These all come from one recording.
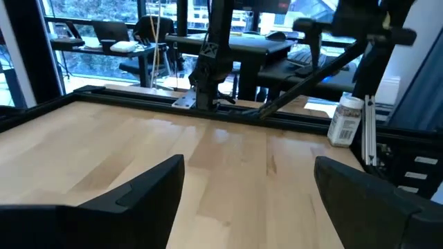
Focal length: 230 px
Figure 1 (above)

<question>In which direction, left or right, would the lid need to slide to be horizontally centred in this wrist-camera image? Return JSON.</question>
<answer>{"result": "left"}</answer>
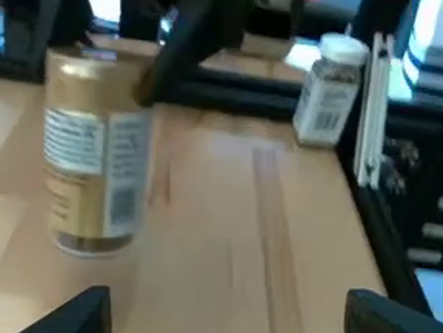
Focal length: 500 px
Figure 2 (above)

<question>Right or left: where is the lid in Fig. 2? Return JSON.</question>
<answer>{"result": "right"}</answer>
